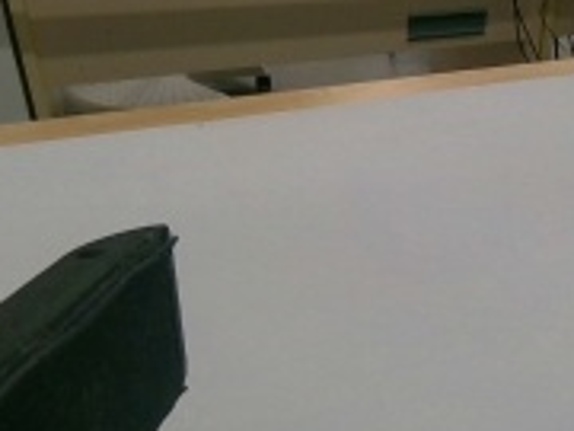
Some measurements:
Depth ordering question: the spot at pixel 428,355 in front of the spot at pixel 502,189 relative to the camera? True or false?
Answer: True
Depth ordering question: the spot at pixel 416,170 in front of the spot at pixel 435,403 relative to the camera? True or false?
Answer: False
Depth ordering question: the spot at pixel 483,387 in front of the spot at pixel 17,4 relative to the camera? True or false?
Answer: True
